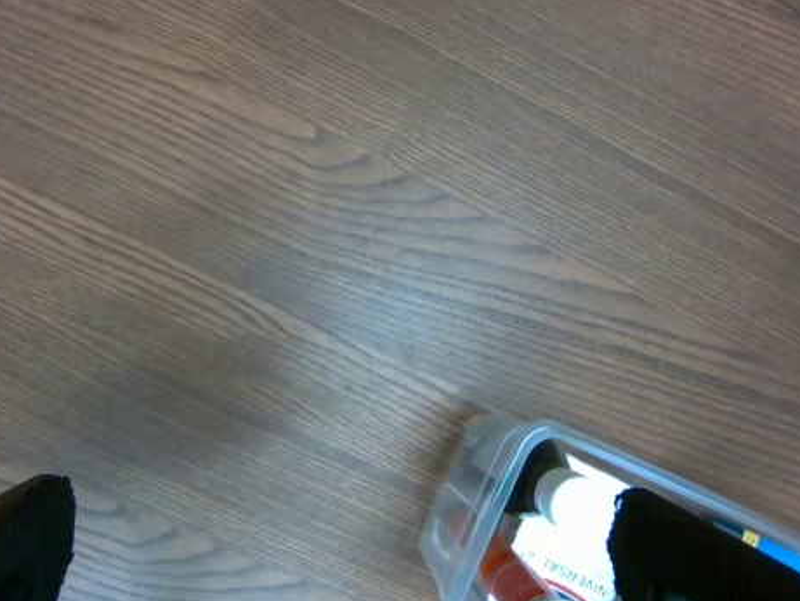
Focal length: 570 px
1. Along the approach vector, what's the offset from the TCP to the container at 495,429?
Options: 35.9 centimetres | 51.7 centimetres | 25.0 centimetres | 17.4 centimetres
25.0 centimetres
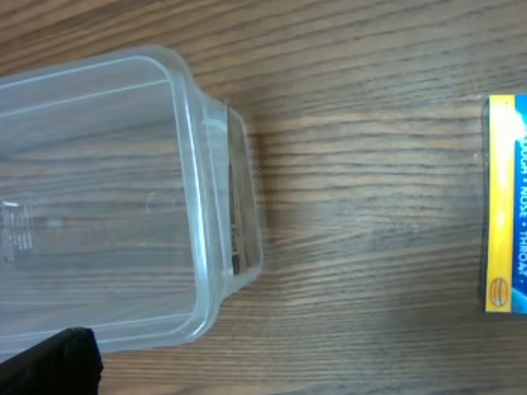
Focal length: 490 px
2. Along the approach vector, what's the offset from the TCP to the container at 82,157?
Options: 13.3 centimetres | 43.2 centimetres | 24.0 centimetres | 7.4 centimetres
24.0 centimetres
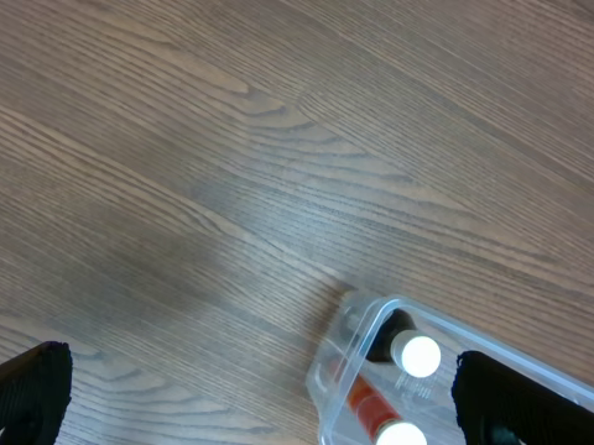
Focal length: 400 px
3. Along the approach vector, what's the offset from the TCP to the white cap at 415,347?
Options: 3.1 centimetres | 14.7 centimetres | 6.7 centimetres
14.7 centimetres
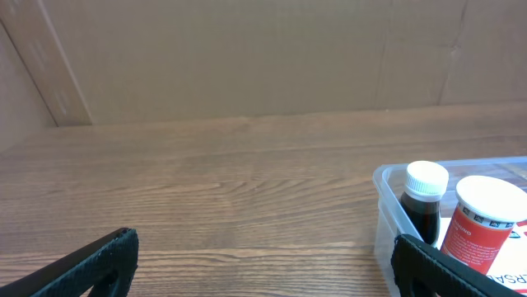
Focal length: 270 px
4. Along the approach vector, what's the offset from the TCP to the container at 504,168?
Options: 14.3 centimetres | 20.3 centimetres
14.3 centimetres
